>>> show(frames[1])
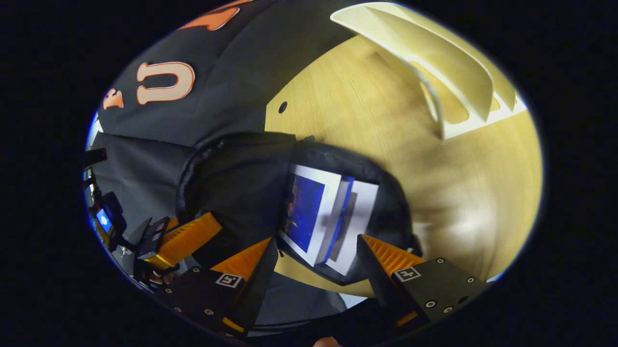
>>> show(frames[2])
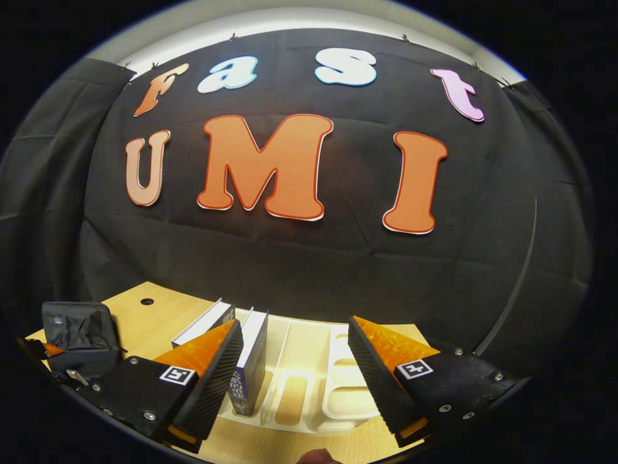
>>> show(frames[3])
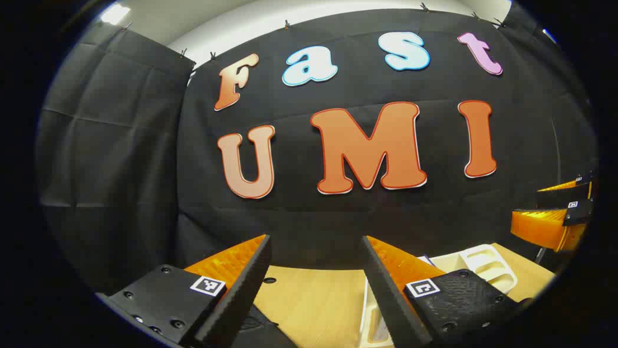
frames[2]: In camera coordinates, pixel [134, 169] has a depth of 0.522 m.
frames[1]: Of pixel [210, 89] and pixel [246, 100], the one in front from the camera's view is pixel [210, 89].
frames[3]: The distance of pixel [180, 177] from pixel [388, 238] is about 1.127 m.
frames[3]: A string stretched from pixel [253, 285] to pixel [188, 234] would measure 1.080 m.
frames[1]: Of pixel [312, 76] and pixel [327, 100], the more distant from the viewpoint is pixel [312, 76].
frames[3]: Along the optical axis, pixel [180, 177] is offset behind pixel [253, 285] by 0.829 m.
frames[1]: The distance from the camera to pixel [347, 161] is 0.252 m.
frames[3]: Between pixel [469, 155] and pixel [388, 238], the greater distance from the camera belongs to pixel [388, 238].
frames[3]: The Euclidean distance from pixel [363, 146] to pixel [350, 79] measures 0.306 m.
